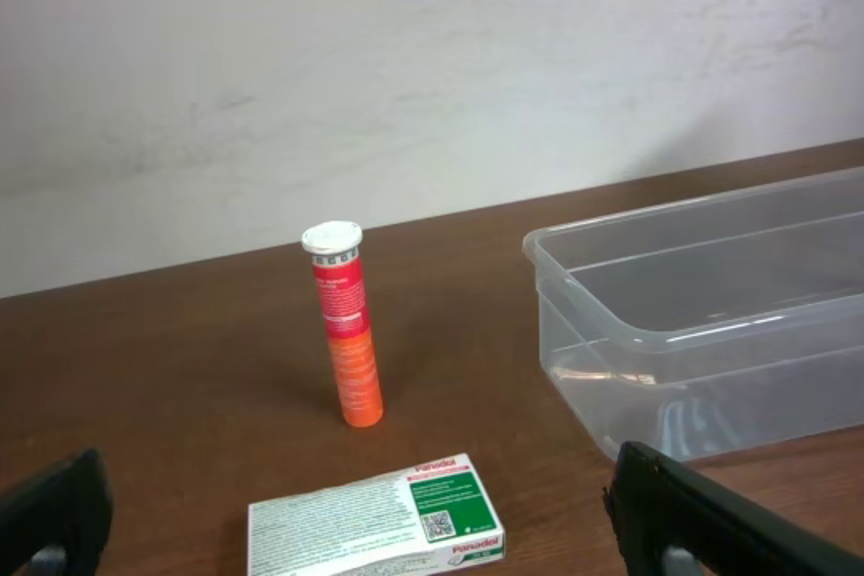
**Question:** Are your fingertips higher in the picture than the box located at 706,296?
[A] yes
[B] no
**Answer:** [B]

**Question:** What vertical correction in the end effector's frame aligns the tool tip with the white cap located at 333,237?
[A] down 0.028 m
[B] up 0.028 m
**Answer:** [A]

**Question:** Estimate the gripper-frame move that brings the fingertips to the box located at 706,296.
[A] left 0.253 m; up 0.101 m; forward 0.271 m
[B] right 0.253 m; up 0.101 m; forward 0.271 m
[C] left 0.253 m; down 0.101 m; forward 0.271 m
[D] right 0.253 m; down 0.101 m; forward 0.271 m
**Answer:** [D]

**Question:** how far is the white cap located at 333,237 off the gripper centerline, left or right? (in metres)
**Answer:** Left 0.017 m

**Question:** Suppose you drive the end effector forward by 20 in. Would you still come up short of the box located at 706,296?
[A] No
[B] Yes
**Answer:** [A]

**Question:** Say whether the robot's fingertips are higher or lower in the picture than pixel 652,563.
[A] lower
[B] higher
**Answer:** [B]

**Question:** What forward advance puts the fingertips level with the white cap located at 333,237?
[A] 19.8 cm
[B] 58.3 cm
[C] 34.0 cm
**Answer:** [A]

